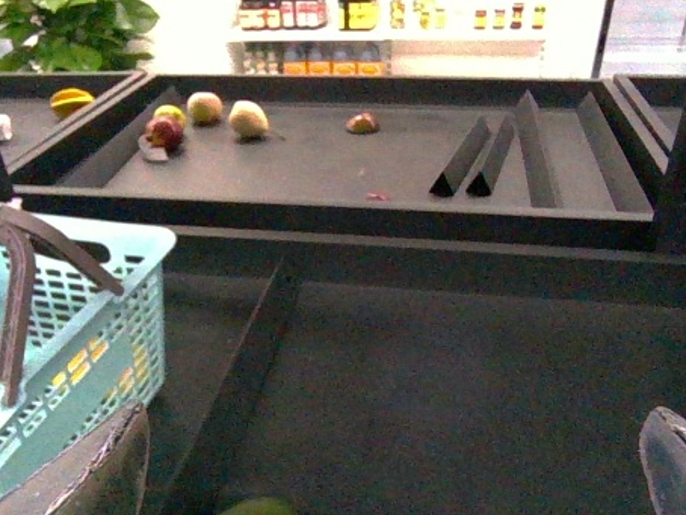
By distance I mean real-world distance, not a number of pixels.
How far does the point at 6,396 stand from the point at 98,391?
0.506 ft

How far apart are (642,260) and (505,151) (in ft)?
1.771

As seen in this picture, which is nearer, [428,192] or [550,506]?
[550,506]

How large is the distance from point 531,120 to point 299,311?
0.799 m

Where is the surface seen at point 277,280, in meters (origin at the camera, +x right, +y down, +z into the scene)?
(-0.089, 0.031, 0.821)

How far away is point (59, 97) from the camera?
5.171 ft

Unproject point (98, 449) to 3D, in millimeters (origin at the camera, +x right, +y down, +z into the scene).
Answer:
(-34, 27, 82)

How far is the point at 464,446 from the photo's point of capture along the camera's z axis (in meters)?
0.620

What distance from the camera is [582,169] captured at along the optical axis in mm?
1166

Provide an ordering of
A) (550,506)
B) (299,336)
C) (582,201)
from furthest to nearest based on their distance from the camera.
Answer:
1. (582,201)
2. (299,336)
3. (550,506)

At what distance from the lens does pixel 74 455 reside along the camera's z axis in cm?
8.2

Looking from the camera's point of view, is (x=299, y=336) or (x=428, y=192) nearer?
(x=299, y=336)

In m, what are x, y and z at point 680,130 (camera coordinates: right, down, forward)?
(0.425, -0.160, 0.760)

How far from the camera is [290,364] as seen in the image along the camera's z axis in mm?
738

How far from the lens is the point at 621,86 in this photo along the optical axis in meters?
1.377

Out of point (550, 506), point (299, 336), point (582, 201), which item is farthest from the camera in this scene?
point (582, 201)

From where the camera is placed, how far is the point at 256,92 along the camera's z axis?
1665 mm

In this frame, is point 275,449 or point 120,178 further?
point 120,178

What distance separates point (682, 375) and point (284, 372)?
47.3 centimetres

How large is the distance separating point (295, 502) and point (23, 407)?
0.269m

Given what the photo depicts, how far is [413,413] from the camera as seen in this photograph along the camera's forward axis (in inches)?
26.10

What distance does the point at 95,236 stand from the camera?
0.631 meters

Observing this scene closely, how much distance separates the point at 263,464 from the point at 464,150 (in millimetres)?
840
